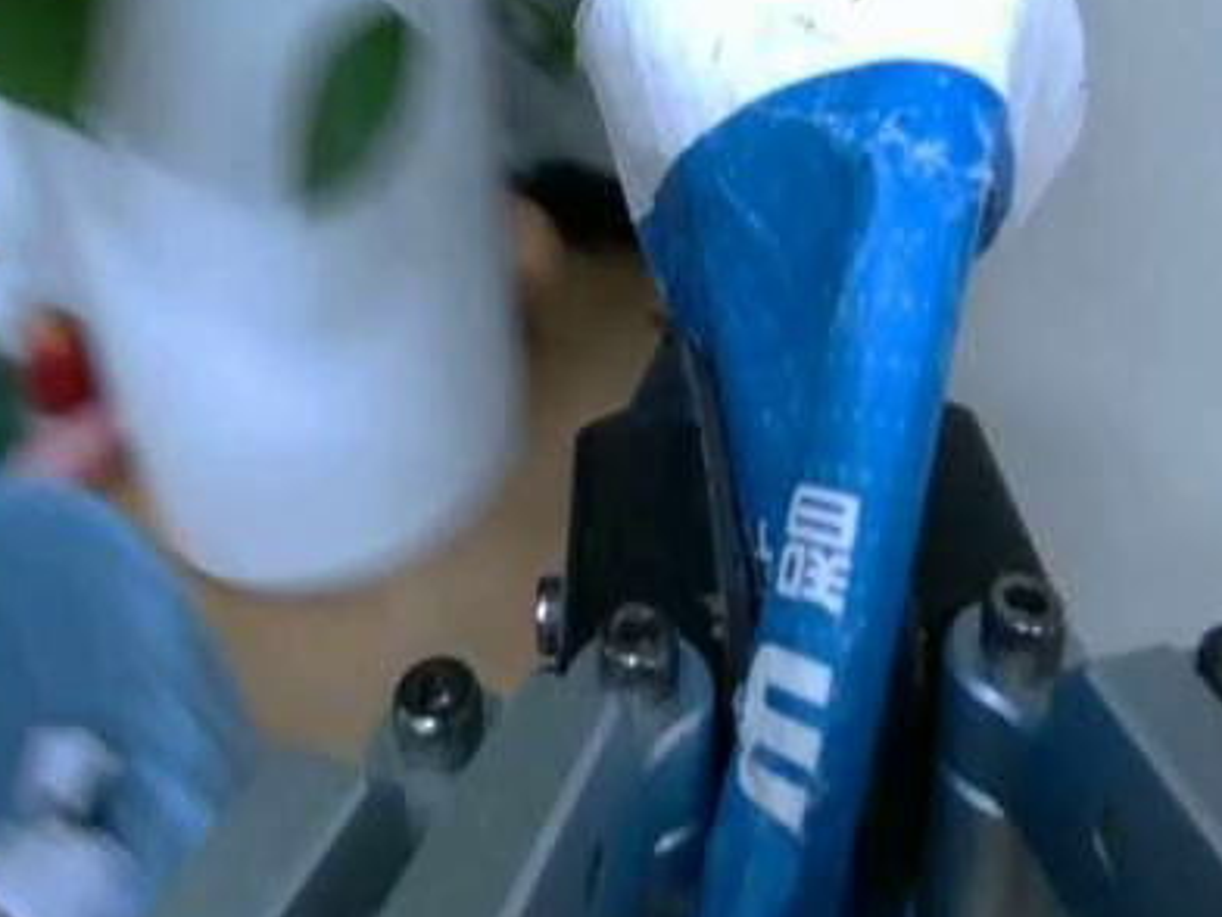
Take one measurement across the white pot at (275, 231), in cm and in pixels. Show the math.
Actual size ≈ 31.0 cm
Endpoints: (77, 255), (504, 205)
Apparent size = √((504 − 77)² + (255 − 205)²) = 430 px
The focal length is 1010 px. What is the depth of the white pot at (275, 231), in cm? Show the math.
Distance = focal length × actual size ÷ apparent size = 1010 × 31.0 ÷ 430 = 72.8 cm
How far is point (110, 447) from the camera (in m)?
0.935
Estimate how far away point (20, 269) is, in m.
0.931
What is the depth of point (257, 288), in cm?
70.1
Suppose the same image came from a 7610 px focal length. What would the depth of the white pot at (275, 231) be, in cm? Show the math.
Distance = focal length × actual size ÷ apparent size = 7610 × 31.0 ÷ 430 = 548.6 cm
